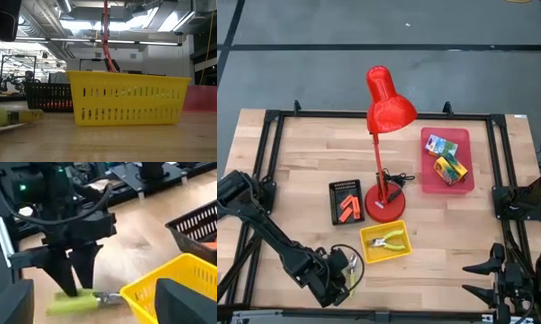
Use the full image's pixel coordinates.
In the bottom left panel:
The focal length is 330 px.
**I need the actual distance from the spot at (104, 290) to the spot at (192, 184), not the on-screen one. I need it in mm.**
around 370 mm

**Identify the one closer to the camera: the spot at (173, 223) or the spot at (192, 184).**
the spot at (173, 223)

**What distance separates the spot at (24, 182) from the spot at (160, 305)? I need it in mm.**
around 350 mm

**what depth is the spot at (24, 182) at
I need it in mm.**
around 417 mm

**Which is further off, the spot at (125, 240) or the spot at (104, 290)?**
the spot at (125, 240)

